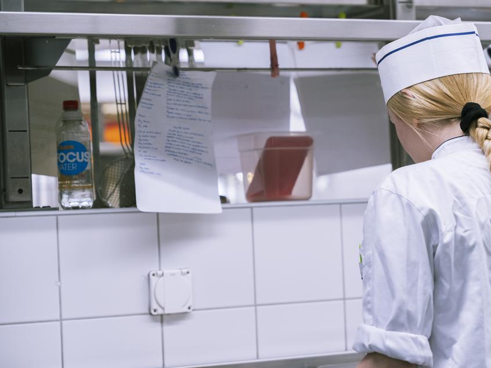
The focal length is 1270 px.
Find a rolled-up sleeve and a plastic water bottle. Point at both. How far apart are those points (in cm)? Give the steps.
Rolled-up sleeve: pixel (396, 280), depth: about 200.9 cm
Plastic water bottle: pixel (74, 159), depth: about 280.8 cm
Difference in the image plane: about 75.8 cm
Depth difference = 280.8 - 200.9 = 79.9 cm
Straight-line distance = sqrt(difference in the image plane^2 + depth difference^2) = sqrt(75.8^2 + 79.9^2) = 110.1 cm
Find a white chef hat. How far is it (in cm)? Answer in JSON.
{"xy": [430, 55], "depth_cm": 215.8}
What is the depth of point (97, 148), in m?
2.888
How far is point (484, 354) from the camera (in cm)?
204.6
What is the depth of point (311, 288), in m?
3.023
